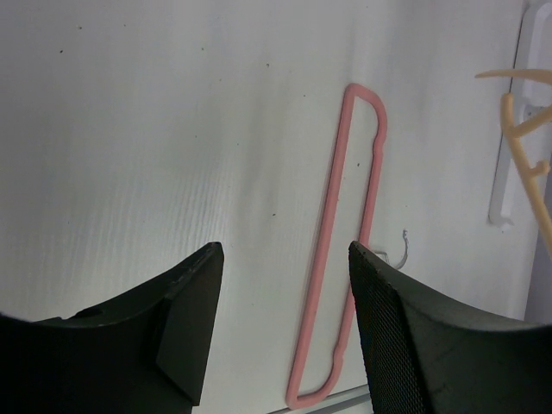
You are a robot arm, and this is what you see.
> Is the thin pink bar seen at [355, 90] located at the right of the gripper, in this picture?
yep
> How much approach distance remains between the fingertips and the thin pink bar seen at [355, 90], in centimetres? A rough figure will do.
Roughly 24 centimetres ahead of the tips.
